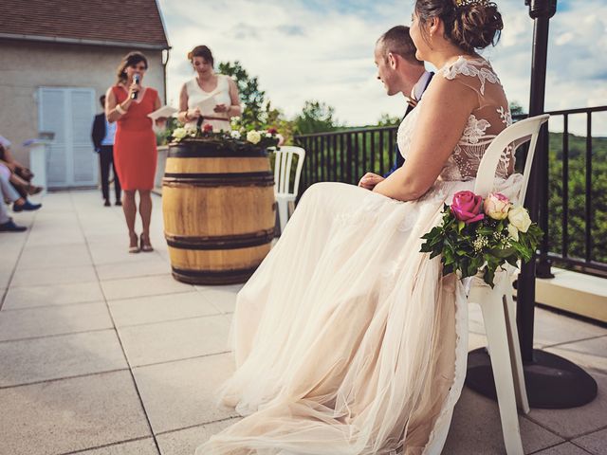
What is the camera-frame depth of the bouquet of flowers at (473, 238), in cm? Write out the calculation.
Opposite edges: (420, 237), (540, 236)
Physical span parallel to the image plane ≈ 33.9 cm
Span in the image = sqrt((540 - 420)^2 + (237 - 236)^2) = 120 px
Focal length ≈ 520 px
Distance from the camera = focal length * physical span / span in the image = 520 * 33.9 / 120 = 146.9 cm
